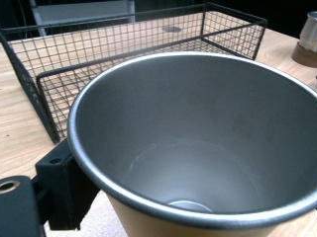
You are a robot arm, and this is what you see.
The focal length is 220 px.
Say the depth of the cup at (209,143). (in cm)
Estimated at 12.7 cm.
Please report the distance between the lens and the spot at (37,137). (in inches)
The camera is 9.5 in from the spot at (37,137).
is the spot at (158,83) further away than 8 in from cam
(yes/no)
no
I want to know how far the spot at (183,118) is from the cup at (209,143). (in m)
Somewhere around 0.023 m.
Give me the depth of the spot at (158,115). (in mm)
I'd estimate 116 mm.
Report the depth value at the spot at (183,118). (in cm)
It's roughly 12.3 cm from the lens.
